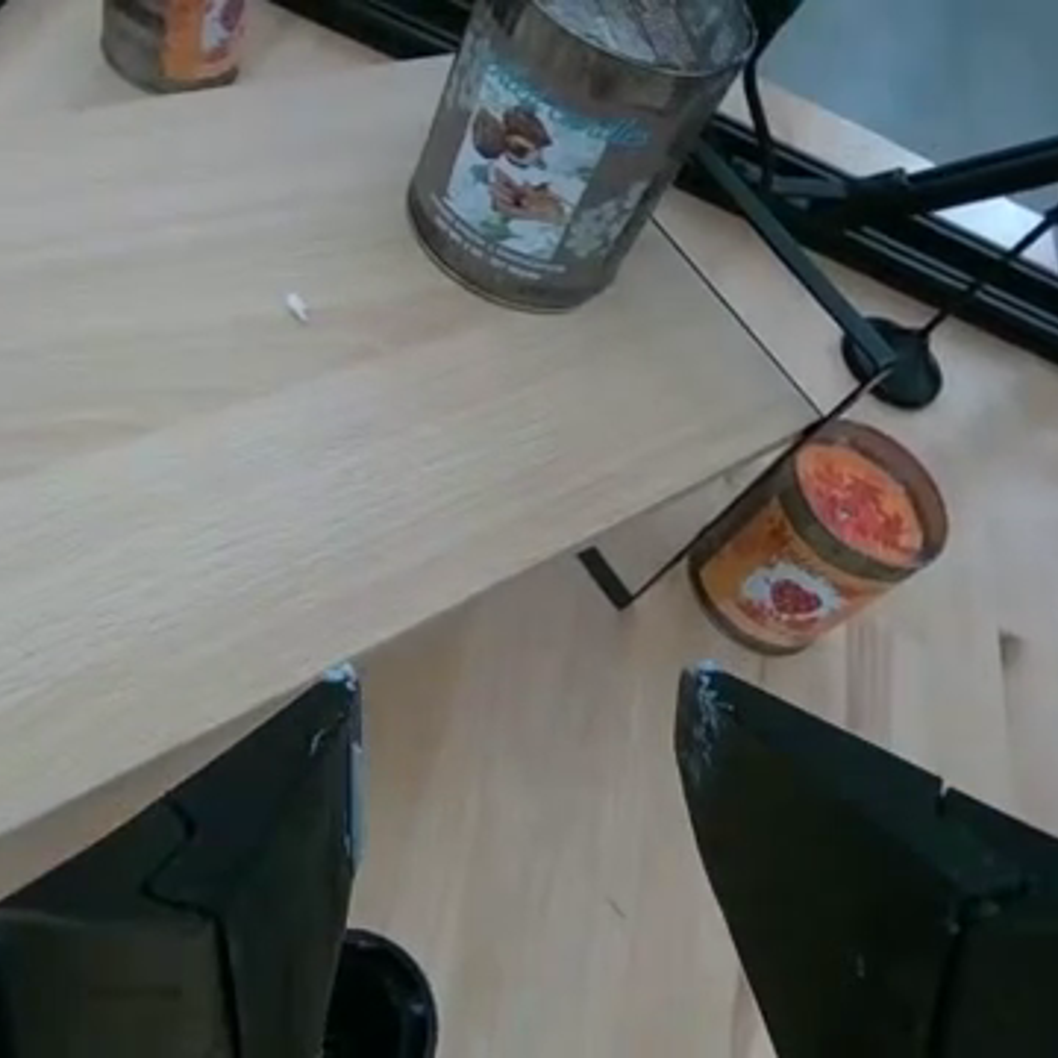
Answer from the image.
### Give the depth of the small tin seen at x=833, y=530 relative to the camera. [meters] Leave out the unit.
0.391

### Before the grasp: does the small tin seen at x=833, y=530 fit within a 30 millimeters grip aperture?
no

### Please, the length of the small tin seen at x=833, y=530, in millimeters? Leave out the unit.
114

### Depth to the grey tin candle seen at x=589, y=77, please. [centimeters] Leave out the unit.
24.4

